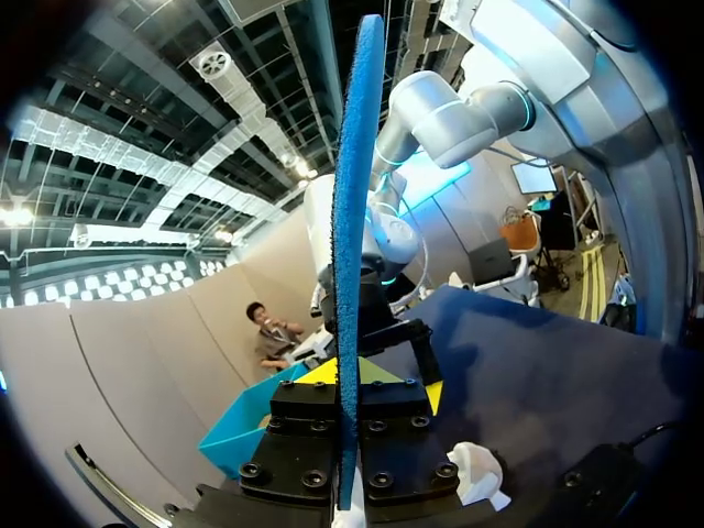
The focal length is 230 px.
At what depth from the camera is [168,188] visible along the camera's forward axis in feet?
13.060

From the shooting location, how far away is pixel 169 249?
5741mm

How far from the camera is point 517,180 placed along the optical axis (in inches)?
78.07

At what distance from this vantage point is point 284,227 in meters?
2.438

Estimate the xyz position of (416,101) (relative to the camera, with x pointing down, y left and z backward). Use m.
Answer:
(-0.286, -0.113, -0.310)

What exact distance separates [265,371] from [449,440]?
2.428m

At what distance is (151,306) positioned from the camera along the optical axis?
5.041 ft

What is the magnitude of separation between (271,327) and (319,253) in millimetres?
2123

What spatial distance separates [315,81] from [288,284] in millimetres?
5138

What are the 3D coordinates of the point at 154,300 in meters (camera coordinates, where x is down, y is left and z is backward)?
(0.294, 1.829, -1.598)

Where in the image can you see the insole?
(354, 220)

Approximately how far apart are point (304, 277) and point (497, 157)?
2.535 metres

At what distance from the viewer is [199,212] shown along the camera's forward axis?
19.643 ft

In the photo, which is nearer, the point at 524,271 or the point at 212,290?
the point at 524,271

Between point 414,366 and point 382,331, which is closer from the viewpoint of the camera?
point 382,331

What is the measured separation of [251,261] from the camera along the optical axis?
8.533ft

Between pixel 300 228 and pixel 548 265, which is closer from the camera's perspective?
pixel 548 265

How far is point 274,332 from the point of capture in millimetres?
2196
